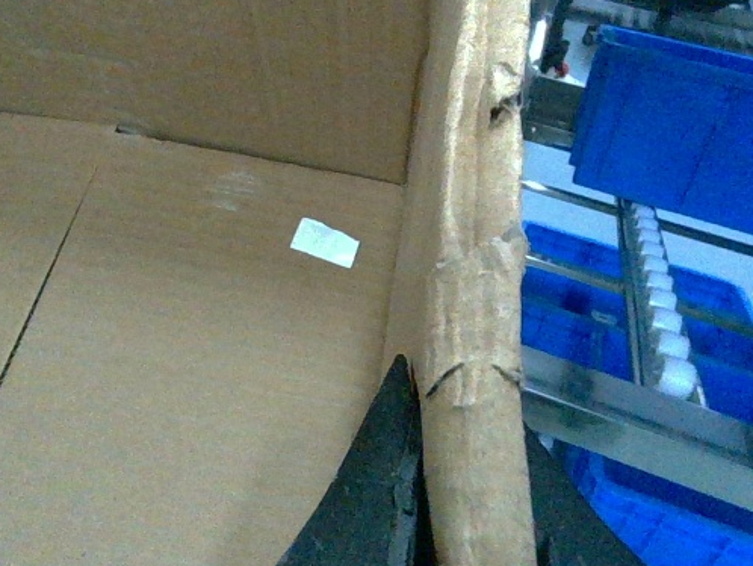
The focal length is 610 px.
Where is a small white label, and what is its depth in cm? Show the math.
Pixel: (316, 239)
Edge pixels: (297, 232), (356, 253)
Span in pixels = √((356 − 297)² + (253 − 232)²) = 63 px
Real span ≈ 3.0 cm
Distance from the camera = focal length × real span ÷ span in pixels = 610 × 3.0 ÷ 63 = 29.0 cm
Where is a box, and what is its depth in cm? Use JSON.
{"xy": [209, 56], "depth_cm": 24.9}
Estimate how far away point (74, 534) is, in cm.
21.9
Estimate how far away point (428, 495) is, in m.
0.068
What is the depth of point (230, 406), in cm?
24.3
